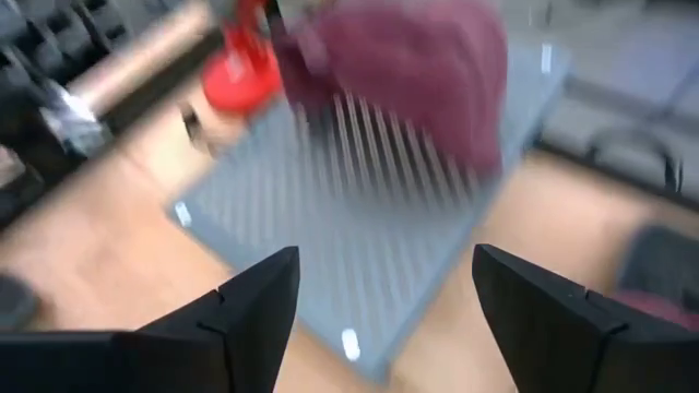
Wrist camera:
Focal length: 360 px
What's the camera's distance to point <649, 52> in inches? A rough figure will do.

59

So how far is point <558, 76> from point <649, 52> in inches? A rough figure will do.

68

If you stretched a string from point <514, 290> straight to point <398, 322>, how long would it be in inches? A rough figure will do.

6

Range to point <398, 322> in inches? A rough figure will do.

9

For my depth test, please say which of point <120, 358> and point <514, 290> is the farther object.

point <514, 290>

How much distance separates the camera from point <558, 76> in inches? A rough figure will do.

12

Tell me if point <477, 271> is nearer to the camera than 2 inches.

No

